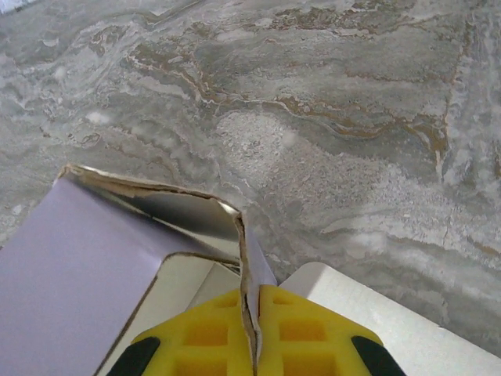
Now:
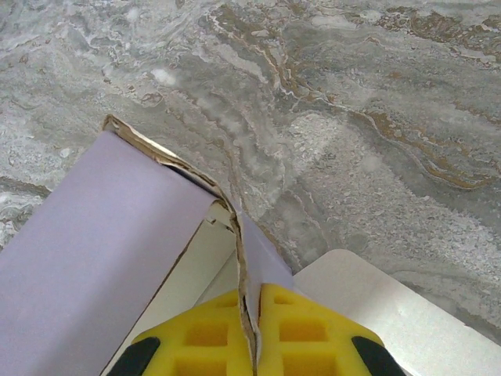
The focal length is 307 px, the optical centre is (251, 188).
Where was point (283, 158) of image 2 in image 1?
[216, 157]
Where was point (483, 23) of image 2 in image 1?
[352, 7]
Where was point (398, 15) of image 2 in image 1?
[286, 16]
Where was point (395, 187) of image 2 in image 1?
[314, 153]
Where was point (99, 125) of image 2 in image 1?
[46, 176]
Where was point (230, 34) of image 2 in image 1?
[150, 66]
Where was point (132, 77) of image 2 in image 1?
[69, 125]
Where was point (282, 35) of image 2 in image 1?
[194, 56]
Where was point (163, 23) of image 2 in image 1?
[89, 72]
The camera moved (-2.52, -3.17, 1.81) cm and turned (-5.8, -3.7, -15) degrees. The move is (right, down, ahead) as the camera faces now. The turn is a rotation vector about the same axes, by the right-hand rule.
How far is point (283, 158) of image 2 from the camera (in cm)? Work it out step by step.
Same point in image 1: (216, 157)
Lens distortion: small
Without the rotation = (216, 157) rotated by (5.8, 3.7, 15) degrees = (249, 120)
Disparity in y = 120 − 158 = -38 px
Pixels from centre = 120 − 188 = -68 px
Depth = (focal length × move down − pixels from centre × move ahead) ÷ disparity = (307 × (-3.17) − (-68) × 1.81) ÷ (-38) = (-973.19 − (-123.08)) ÷ (-38) = -850.11 ÷ (-38) = 22.4 cm
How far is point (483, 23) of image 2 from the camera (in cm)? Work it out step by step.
Same point in image 1: (352, 7)
Lens distortion: small
Without the rotation = (352, 7) rotated by (5.8, 3.7, 15) degrees = (434, -4)
Disparity in x = 434 − 483 = -49 px
Pixels from centre = 434 − 251 = 183 px
Depth = (focal length × move right − pixels from centre × move ahead) ÷ disparity = (307 × (-2.52) − 183 × 1.81) ÷ (-49) = (-773.64 − 331.23) ÷ (-49) = -1104.87 ÷ (-49) = 22.5 cm
